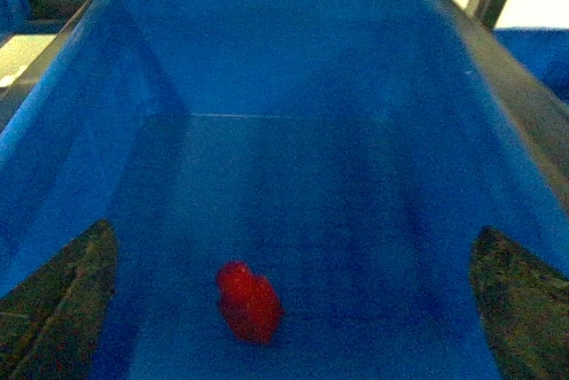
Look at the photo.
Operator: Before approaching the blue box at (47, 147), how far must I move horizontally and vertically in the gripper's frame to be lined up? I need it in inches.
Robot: The in-plane displacement from the gripper axis to the blue box at (47, 147) amounts to 5.9 inches to the left and 3.8 inches down.
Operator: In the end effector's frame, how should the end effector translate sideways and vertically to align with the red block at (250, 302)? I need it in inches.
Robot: Shift 0.3 inches to the left and 7.4 inches down.
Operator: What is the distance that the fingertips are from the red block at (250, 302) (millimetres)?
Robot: 234 millimetres, roughly.
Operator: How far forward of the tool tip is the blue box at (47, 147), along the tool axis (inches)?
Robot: Looks like 7.6 inches.
